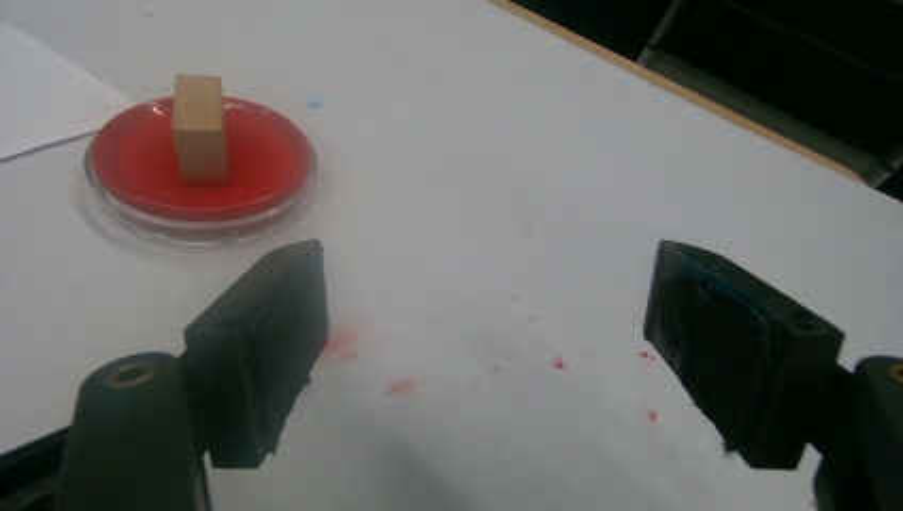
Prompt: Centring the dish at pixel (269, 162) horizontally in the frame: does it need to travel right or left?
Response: right

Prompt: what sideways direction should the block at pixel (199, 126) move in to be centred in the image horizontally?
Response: right

